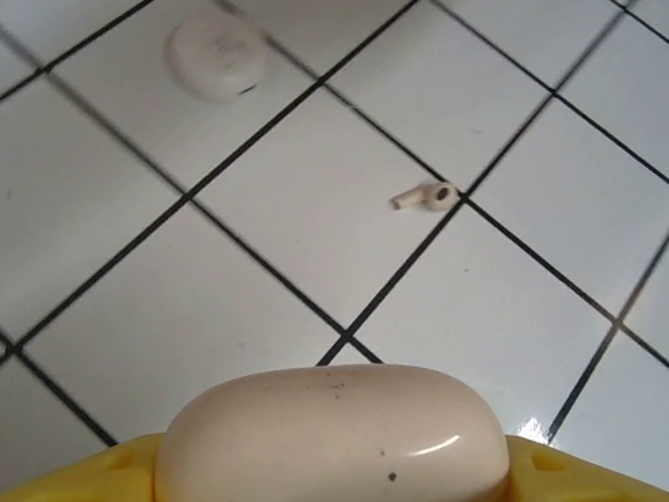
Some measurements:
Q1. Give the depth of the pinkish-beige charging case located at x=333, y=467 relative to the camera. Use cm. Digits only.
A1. 6.8

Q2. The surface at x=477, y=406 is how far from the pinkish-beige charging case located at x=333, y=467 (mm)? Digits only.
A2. 23

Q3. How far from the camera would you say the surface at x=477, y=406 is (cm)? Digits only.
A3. 7.7

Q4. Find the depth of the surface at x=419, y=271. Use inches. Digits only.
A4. 10.4

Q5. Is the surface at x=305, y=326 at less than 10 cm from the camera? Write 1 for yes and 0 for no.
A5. 0

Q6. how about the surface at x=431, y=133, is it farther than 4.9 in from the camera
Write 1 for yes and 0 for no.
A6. 1

